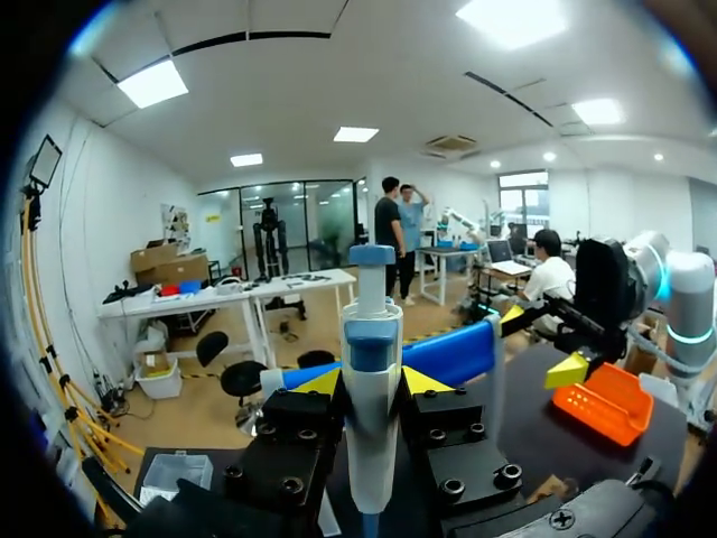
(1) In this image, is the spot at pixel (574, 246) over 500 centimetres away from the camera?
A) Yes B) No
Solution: B)
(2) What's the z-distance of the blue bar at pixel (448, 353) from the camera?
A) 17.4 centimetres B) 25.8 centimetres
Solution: B)
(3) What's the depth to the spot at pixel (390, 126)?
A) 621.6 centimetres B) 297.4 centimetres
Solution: B)
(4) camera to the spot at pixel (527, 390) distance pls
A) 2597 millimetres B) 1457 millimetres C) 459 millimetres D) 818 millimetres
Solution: C)
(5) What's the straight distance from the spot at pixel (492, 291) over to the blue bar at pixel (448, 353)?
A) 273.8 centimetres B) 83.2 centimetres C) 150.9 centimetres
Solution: A)
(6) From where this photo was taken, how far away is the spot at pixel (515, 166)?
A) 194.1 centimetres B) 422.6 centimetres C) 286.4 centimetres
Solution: B)
